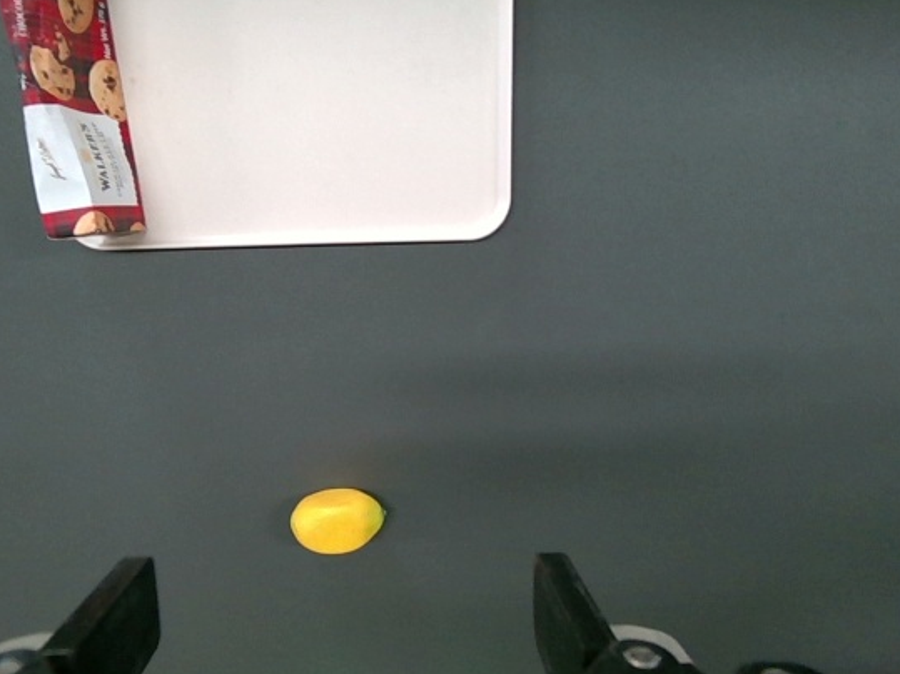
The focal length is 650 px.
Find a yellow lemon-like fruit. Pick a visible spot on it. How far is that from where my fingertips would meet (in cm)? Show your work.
Where the fingertips would meet: pixel (340, 558), depth ≈ 16.3 cm
Yellow lemon-like fruit: pixel (336, 521), depth ≈ 57.5 cm
Forward = object depth - fingertip depth = 57.5 - 16.3 = 41.2 cm
Right of the fingertips ≈ -3.4 cm
Down from the fingertips ≈ 9.9 cm
Distance = sqrt(forward^2 + right^2 + down^2) = sqrt(41.2^2 + (-3.4)^2 + 9.9^2) = 42.5 cm
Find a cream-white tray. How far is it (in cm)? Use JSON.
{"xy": [318, 92], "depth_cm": 52.8}
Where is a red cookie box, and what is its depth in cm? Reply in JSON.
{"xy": [64, 84], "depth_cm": 47.3}
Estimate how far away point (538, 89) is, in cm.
52.7
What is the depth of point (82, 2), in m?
0.491
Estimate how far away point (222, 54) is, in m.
0.523
